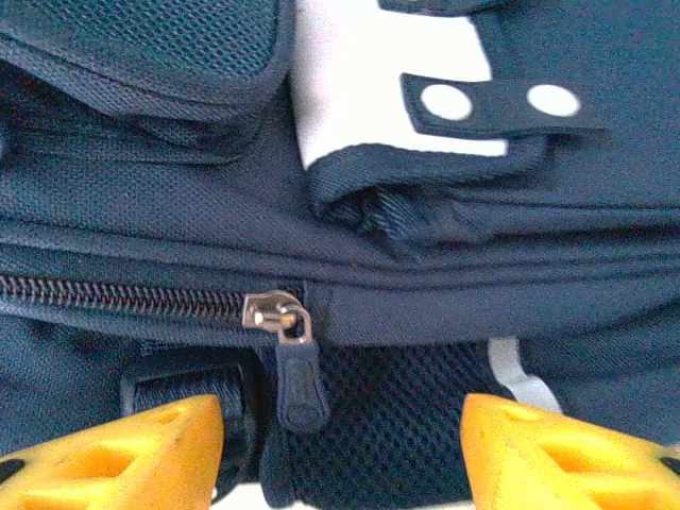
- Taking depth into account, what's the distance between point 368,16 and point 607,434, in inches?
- It's about 5.3 in.
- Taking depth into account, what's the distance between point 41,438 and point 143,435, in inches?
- It's about 2.2 in.
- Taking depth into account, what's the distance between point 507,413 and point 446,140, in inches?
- It's about 3.0 in.
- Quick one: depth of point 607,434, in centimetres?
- 7.2 cm, roughly.
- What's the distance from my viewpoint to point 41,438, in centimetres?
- The depth is 10.6 cm.
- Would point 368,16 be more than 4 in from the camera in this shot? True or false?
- True
